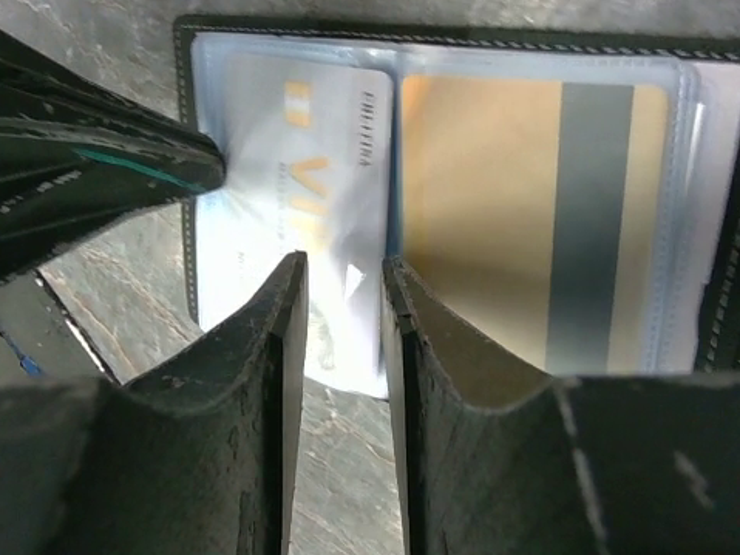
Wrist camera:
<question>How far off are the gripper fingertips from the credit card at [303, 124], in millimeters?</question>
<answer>38</answer>
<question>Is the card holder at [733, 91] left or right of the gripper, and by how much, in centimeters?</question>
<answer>right: 6.8</answer>
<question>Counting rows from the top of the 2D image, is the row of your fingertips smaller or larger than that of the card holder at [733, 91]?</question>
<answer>larger</answer>
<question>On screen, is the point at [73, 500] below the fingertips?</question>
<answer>yes</answer>
